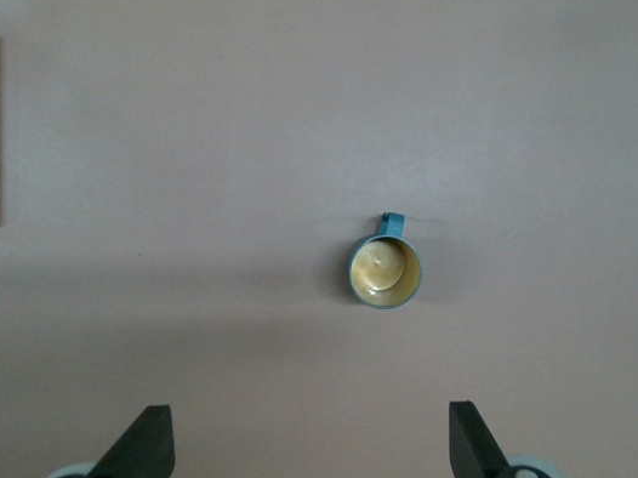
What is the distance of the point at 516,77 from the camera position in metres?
0.59

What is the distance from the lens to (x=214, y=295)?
0.61 metres

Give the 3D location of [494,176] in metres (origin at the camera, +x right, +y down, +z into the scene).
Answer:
(0.227, -0.081, 0.597)

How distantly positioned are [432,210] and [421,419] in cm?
27.5

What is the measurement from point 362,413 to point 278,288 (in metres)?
0.20

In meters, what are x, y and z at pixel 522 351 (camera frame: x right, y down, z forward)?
(0.269, 0.149, 0.605)

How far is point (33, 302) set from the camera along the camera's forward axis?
61.9cm

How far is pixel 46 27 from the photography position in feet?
1.99

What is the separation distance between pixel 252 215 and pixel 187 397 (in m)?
0.25

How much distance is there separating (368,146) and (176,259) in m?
0.28

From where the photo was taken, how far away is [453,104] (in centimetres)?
59.4

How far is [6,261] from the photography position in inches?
24.30

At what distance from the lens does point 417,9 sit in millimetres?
590

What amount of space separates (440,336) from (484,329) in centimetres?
5.9

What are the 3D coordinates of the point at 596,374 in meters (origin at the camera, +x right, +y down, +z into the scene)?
(0.370, 0.181, 0.603)

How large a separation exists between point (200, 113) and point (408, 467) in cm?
53.6

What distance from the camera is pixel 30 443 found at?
625 mm

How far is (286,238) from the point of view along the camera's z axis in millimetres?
607
